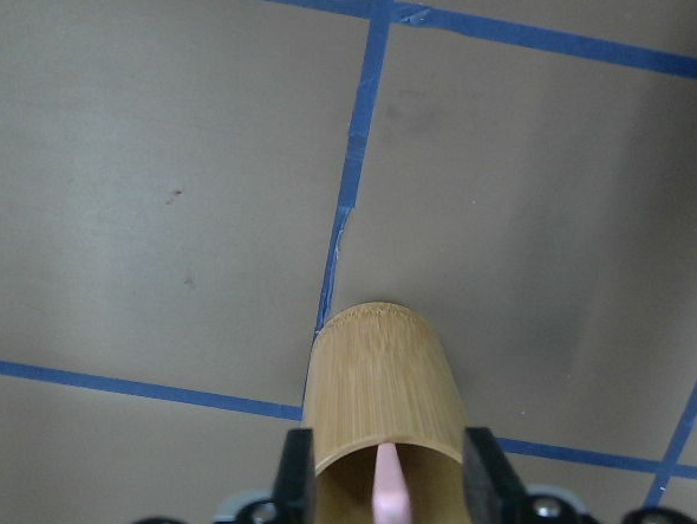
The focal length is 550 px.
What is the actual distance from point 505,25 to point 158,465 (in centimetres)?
33.3

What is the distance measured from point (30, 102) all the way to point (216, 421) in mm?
211

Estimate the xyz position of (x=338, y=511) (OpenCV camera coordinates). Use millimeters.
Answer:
(-5, 117, 258)

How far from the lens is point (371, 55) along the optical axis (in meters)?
0.276

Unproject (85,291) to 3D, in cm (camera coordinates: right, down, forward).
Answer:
(-15.3, 1.7, 32.0)

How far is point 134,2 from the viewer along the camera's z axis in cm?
26.9

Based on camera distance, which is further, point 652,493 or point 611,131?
point 652,493

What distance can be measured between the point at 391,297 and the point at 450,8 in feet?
0.508

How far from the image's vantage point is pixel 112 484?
36.5 centimetres

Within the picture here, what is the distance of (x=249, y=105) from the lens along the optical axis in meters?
0.284

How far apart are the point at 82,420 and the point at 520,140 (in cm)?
31.3

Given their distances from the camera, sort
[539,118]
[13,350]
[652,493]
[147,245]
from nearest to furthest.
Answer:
[539,118] → [147,245] → [13,350] → [652,493]

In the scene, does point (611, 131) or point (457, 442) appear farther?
point (611, 131)

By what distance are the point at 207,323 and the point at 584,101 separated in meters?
0.241

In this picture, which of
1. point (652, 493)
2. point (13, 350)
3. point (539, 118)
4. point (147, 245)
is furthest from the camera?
point (652, 493)

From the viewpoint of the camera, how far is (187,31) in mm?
273

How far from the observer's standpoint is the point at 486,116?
285 millimetres

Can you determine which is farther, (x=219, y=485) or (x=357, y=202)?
(x=219, y=485)

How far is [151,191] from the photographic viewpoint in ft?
0.983

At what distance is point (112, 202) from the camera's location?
302 millimetres

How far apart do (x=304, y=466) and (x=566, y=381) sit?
0.249 meters

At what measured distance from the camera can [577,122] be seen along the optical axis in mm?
286

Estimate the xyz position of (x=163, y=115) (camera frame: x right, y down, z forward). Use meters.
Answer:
(-0.096, -0.076, 0.286)
